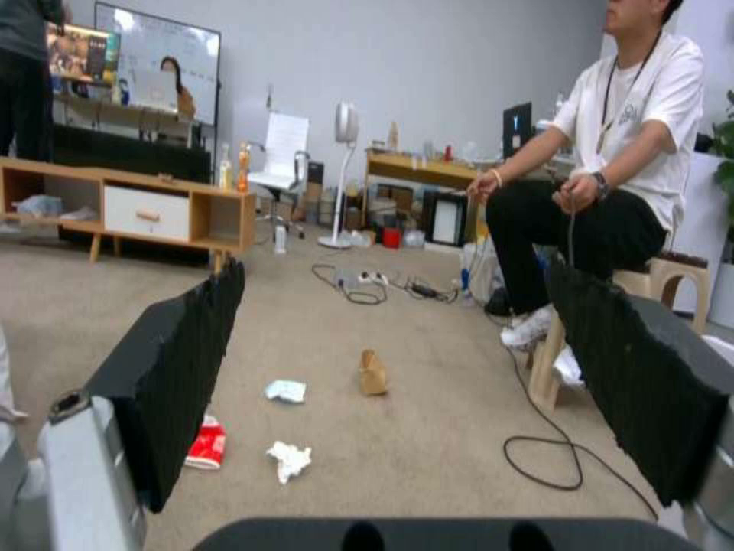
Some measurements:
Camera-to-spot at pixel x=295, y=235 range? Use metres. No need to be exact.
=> 3.7 m
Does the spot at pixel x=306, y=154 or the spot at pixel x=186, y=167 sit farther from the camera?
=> The spot at pixel x=306, y=154
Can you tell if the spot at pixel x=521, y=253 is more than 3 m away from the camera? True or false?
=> False
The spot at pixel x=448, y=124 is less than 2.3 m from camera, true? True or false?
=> False
